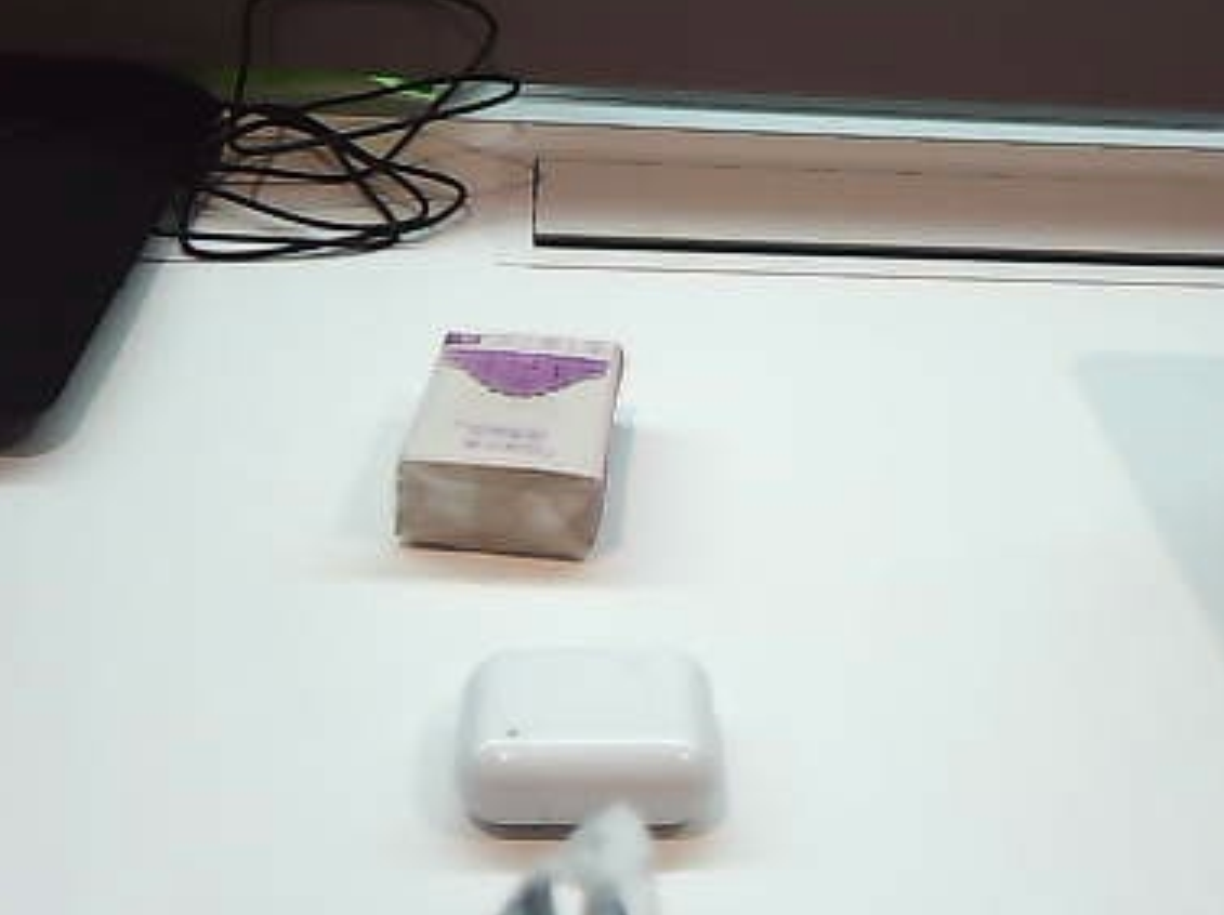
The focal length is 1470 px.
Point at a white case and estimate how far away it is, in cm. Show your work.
Pixel: (586, 734)
Edge pixels: (459, 741), (719, 741)
Span in pixels = 719 − 459 = 260 px
Real span ≈ 5.5 cm
Depth = focal length × real span / span in pixels = 1470 × 5.5 / 260 = 31.1 cm
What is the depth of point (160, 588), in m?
0.368
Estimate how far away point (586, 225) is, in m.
0.583
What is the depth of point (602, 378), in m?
0.422
